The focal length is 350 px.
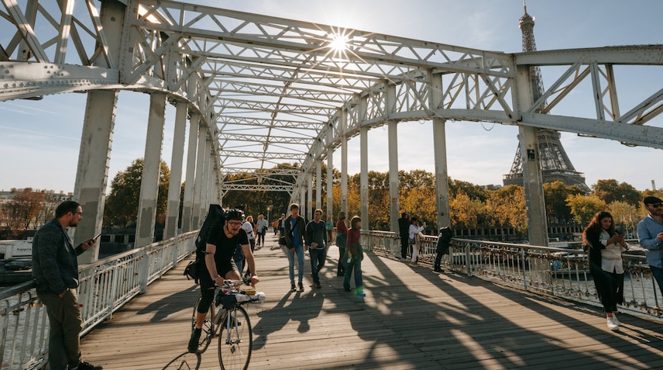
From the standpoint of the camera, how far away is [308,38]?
404 inches

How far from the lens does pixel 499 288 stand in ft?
26.1

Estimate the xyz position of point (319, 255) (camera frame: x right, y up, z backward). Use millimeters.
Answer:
(-275, -1753, -8685)

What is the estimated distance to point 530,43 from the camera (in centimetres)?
5963

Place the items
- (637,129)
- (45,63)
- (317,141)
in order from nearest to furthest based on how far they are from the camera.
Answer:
(45,63) < (637,129) < (317,141)

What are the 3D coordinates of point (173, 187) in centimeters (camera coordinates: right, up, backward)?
(-562, -7, -1274)

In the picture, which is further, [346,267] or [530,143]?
[530,143]

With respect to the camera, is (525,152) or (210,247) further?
(525,152)

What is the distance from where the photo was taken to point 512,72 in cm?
1090

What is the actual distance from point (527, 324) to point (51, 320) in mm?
6266

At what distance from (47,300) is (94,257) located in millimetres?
3549

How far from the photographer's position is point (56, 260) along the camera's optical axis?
3.66 meters

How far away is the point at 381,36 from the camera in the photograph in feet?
36.0

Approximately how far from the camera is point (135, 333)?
5.34 metres

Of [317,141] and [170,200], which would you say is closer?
[170,200]

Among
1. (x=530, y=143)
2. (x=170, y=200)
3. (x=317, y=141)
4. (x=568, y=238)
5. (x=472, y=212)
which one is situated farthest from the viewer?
(x=568, y=238)

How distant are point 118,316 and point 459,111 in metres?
11.3

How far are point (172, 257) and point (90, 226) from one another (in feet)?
16.3

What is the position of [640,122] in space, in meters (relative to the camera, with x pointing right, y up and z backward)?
(7.14, 1.43, -7.56)

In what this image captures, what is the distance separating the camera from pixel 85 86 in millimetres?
6264

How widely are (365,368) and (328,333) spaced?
1.32 metres

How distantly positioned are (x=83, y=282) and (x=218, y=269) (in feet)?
7.24

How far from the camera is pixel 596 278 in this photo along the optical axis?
518 cm
